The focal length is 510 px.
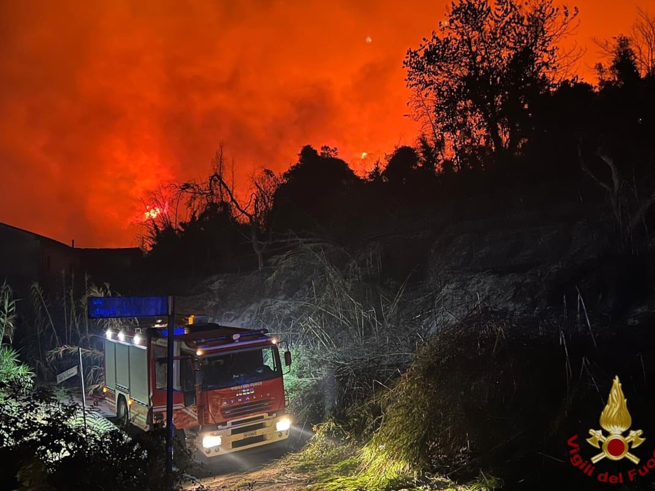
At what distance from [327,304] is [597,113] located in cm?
1188

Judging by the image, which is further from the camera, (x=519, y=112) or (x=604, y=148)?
(x=519, y=112)

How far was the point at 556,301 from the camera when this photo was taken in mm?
12223

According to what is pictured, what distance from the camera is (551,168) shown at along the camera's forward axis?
19412mm

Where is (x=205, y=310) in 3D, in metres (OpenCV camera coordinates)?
(-5.39, 2.86, 22.41)

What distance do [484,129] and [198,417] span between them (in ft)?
60.6

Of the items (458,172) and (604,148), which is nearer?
(604,148)

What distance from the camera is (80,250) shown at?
118ft

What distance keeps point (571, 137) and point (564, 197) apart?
279 cm

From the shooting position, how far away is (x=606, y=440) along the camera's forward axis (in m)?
5.58

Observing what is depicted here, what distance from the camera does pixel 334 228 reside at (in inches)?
863

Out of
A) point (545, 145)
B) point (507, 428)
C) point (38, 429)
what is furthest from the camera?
point (545, 145)

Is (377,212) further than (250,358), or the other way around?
(377,212)

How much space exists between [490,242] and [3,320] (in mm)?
13636

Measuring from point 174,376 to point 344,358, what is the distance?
151 inches

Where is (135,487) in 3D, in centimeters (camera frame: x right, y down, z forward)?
(-177, 224, 470)

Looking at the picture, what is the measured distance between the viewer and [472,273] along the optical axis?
1506 centimetres

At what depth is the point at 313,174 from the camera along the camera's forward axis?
28.2m

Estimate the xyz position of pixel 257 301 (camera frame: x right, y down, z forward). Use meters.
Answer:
(-2.77, 2.20, 20.13)

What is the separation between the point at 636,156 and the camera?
1622 centimetres

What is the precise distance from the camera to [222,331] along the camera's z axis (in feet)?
31.6

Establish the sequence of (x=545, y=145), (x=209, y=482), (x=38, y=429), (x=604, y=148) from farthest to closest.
(x=545, y=145), (x=604, y=148), (x=209, y=482), (x=38, y=429)

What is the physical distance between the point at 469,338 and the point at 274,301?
35.9ft
